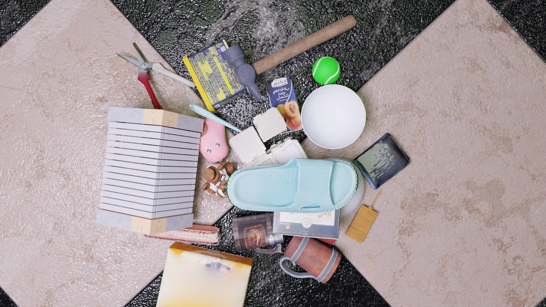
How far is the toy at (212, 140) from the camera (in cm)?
91.8
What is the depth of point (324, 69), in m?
0.878
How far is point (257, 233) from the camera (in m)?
0.873
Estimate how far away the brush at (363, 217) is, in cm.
93.1
